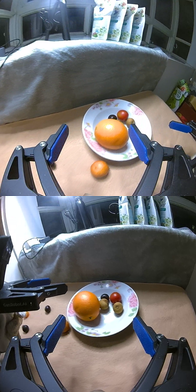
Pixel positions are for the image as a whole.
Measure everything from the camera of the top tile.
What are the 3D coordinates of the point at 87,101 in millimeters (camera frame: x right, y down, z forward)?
(-32, 9, 263)

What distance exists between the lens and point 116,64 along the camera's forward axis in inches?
8.86

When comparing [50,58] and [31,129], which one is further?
[31,129]

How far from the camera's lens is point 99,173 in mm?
131

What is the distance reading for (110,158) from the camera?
6.01 inches

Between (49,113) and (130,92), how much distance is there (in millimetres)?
279

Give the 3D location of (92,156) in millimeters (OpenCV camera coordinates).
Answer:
(-14, 132, 178)

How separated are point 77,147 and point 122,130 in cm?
11.2

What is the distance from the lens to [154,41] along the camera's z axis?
1.059 metres

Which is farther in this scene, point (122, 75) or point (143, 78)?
point (143, 78)

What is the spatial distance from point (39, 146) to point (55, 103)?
0.159 m

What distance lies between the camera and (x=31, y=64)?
0.142m

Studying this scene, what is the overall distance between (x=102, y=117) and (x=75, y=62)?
0.514ft

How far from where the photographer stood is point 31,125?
207 mm

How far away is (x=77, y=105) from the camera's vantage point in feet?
0.837

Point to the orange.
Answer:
(111, 134)

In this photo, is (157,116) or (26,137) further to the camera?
(157,116)

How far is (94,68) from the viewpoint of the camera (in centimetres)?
20.8
